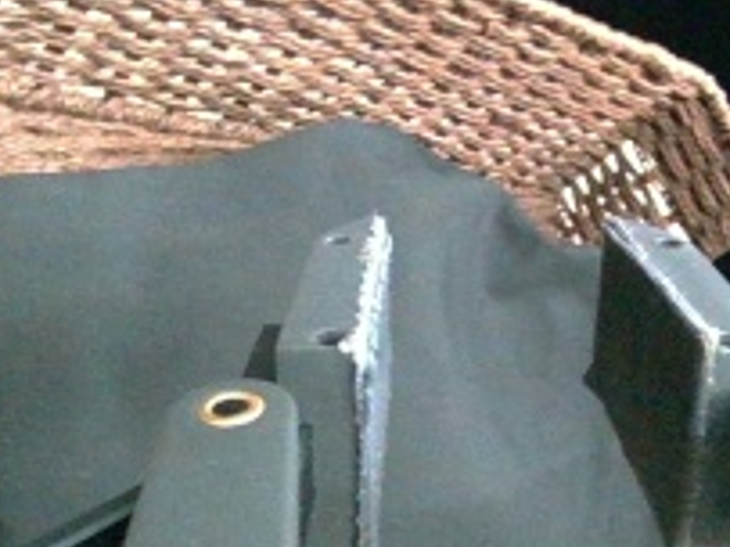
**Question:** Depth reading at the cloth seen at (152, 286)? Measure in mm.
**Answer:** approximately 213 millimeters

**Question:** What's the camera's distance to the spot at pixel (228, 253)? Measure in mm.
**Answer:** approximately 232 millimeters

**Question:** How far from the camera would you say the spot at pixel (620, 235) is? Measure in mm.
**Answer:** approximately 107 millimeters

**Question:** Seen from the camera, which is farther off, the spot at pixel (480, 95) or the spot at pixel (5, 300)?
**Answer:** the spot at pixel (480, 95)

